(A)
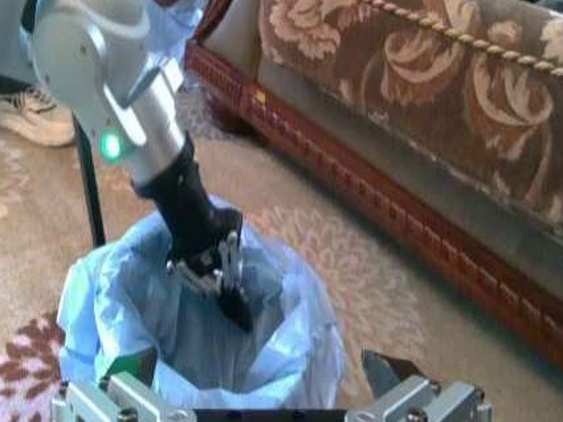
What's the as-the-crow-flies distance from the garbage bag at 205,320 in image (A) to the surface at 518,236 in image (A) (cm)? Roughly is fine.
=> about 61 centimeters
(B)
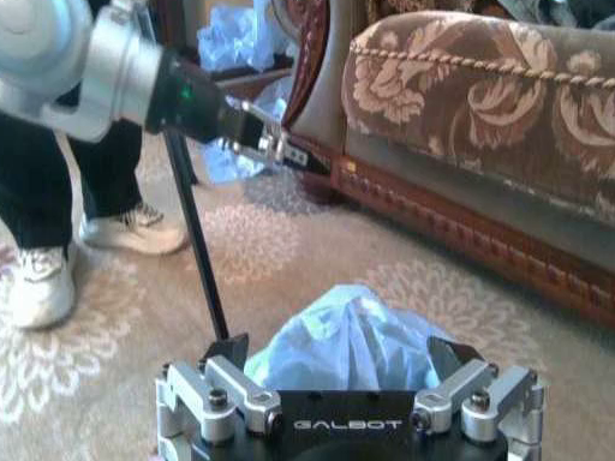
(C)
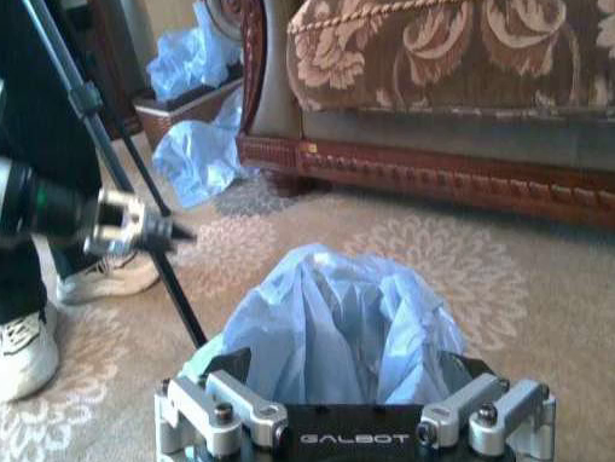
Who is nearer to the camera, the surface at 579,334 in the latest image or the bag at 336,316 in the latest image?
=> the bag at 336,316 in the latest image
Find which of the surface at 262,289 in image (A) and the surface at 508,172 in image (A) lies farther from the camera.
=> the surface at 508,172 in image (A)
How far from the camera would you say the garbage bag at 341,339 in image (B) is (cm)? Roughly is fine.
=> about 43 centimeters
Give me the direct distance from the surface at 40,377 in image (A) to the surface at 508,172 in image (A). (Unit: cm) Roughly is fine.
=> about 77 centimeters
